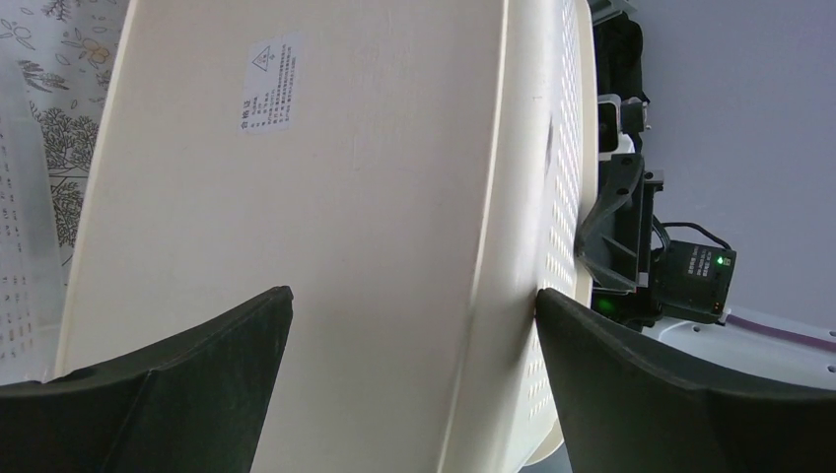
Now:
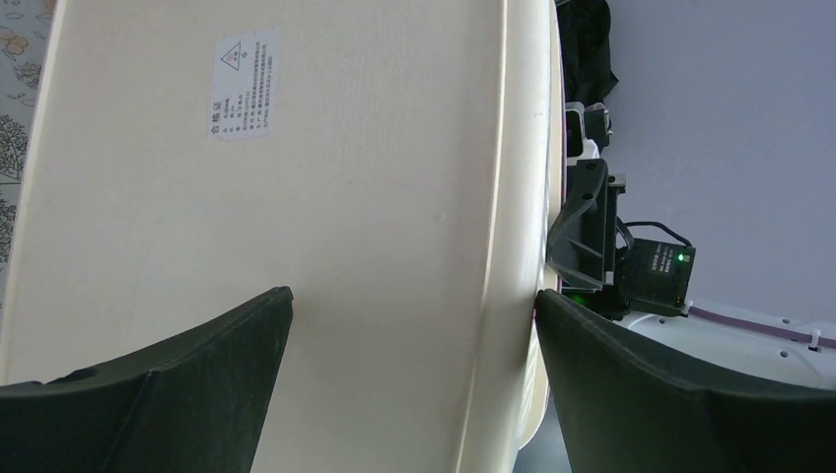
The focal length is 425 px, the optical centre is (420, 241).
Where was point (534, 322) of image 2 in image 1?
on the gripper
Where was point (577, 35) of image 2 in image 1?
[608, 56]
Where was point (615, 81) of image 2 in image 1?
[646, 101]
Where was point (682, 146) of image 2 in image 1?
[715, 166]
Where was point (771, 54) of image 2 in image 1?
[809, 75]
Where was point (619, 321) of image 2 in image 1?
[649, 327]
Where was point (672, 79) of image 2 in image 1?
[705, 99]
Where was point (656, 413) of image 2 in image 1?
on the gripper
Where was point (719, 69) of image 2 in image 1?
[754, 90]
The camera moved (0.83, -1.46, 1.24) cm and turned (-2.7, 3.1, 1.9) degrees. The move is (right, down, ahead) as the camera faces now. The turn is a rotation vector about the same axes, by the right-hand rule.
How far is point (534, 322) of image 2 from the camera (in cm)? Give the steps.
In image 1: it moves with the camera, so can't triangulate
Estimated depth ≈ 14.1 cm
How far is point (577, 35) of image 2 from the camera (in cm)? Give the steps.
In image 1: (608, 56)
Lens distortion: small
With the camera's turn undone = (608, 56) rotated by (2.7, -3.1, -1.9) degrees = (578, 30)
Parallax in y = 30 - 35 = -5 px, too small to triangulate
Estimated depth ≈ 77.5 cm
